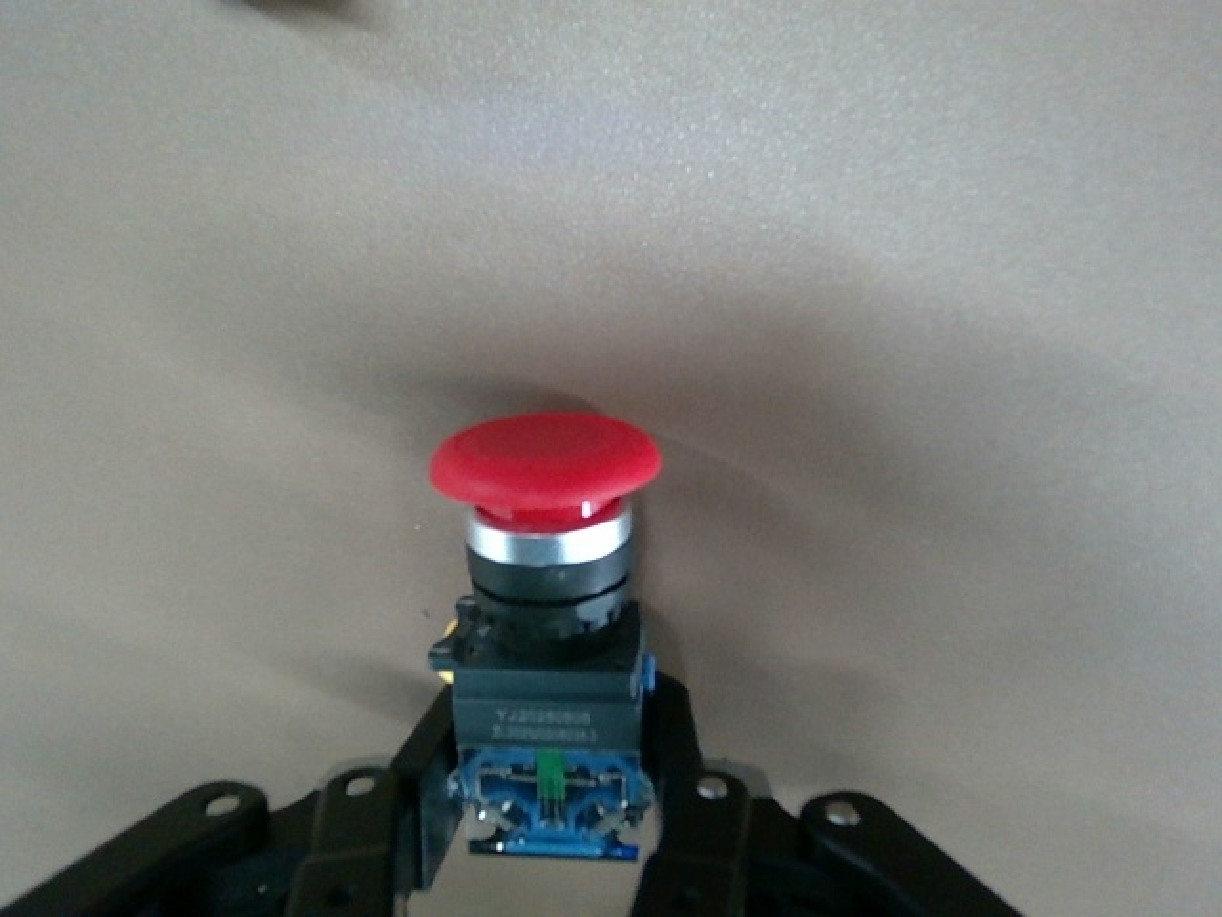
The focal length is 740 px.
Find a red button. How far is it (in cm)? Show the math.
Pixel: (541, 472)
Edges: (430, 471), (657, 471)
Size in pixels = 657 − 430 = 227 px
Real size ≈ 3.8 cm
Distance from the camera = focal length × real size / size in pixels = 740 × 3.8 / 227 = 12.4 cm
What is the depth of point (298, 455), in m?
0.154
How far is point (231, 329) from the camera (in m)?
0.148
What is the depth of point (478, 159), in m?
0.132
